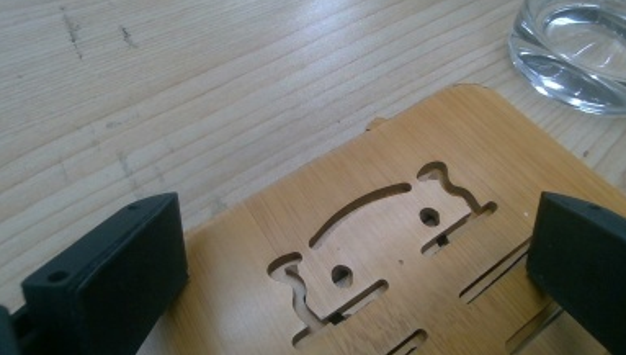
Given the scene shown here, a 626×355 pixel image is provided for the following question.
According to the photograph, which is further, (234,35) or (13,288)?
(234,35)

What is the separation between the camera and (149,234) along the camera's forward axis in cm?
7.2

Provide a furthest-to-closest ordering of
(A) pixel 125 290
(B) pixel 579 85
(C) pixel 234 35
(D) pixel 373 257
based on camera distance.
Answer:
(C) pixel 234 35 → (B) pixel 579 85 → (D) pixel 373 257 → (A) pixel 125 290

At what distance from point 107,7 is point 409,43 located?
0.473ft

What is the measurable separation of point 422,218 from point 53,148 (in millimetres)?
131

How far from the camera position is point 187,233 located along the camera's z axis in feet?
0.355

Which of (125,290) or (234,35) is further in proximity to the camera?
(234,35)

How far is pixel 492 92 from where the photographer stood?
129mm

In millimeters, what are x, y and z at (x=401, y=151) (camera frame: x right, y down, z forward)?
(30, -9, 118)

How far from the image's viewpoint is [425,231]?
103 mm

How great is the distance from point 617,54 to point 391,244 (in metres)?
0.127

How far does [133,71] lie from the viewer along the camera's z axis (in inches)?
5.89

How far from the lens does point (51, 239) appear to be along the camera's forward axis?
0.365 ft

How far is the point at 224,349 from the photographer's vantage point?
0.089 m

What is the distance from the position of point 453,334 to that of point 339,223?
1.66 inches

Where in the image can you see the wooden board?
(430, 259)

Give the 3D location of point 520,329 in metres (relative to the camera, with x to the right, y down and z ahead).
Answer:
(0.053, 0.039, 0.088)

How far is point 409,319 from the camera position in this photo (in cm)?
9.0
